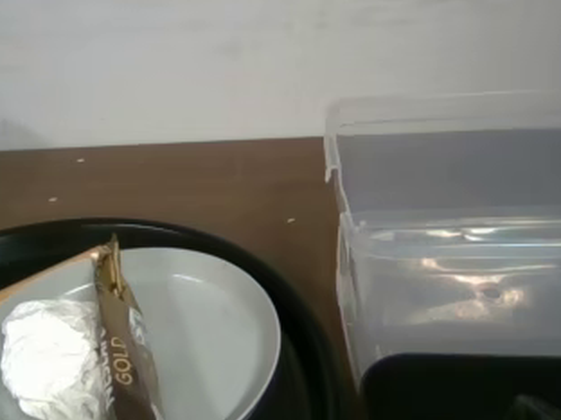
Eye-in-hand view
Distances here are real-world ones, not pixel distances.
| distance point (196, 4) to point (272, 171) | 181mm |
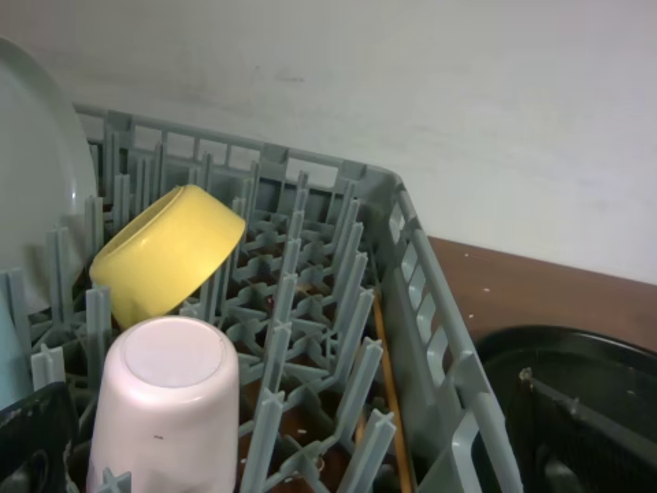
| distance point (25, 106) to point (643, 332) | 679mm |
